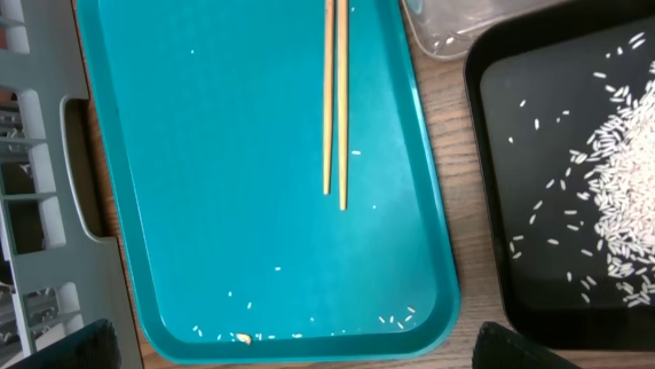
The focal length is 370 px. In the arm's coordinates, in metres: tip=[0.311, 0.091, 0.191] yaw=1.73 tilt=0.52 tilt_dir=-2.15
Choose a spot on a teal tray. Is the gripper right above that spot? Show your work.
Teal tray: at (276, 268)
Spot straight below the gripper: (399, 232)
Error right in the picture ~ -0.102 m
Error up in the picture ~ -0.039 m
Picture right, in the arm's axes = (cos(yaw), sin(yaw)) = (cos(1.73), sin(1.73)) = (-0.159, 0.987)
Picture up, in the arm's axes = (-sin(yaw), cos(yaw)) = (-0.987, -0.159)
Move = error right * picture right + error up * picture up = -0.102 * (-0.159, 0.987) + (-0.039) * (-0.987, -0.159) = (0.055, -0.094) m
Goal = tip + move = (0.311, 0.091) + (0.055, -0.094) = (0.366, -0.003) m
Distance to move = sqrt(0.055**2 + (-0.094)**2) = 0.109 m
Lined up (within 0.02 m)? 0.109 >= 0.02, so no
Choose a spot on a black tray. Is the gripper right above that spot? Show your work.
Black tray: at (578, 26)
Spot straight below the gripper: (399, 232)
Error right in the picture ~ 0.099 m
Error up in the picture ~ 0.128 m
Picture right, in the arm's axes = (cos(yaw), sin(yaw)) = (cos(1.73), sin(1.73)) = (-0.159, 0.987)
Picture up, in the arm's axes = (-sin(yaw), cos(yaw)) = (-0.987, -0.159)
Move = error right * picture right + error up * picture up = 0.099 * (-0.159, 0.987) + 0.128 * (-0.987, -0.159) = (-0.142, 0.077) m
Goal = tip + move = (0.311, 0.091) + (-0.142, 0.077) = (0.169, 0.168) m
Distance to move = sqrt((-0.142)**2 + 0.077**2) = 0.162 m
Lined up (within 0.02 m)? 0.162 >= 0.02, so no
